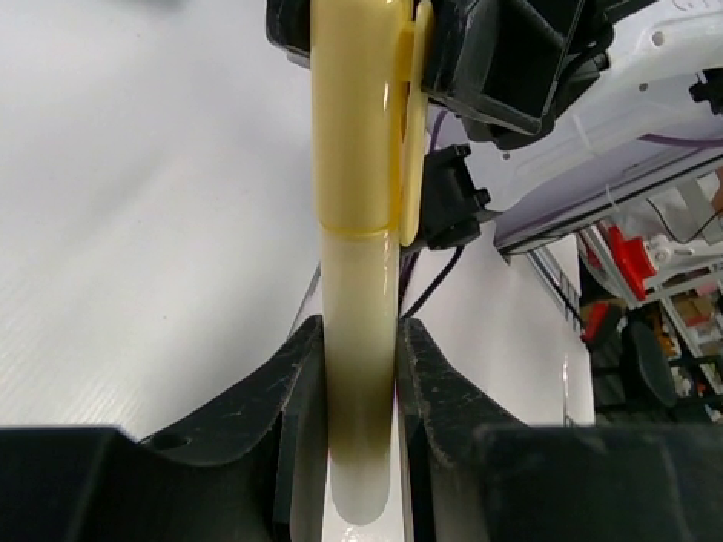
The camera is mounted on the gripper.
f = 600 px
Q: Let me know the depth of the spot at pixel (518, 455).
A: 0.03 m
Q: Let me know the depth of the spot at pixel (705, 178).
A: 0.89 m
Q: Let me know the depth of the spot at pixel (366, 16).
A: 0.09 m
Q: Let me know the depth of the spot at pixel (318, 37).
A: 0.09 m
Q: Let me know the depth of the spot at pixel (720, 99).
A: 0.42 m
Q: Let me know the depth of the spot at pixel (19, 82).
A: 0.38 m
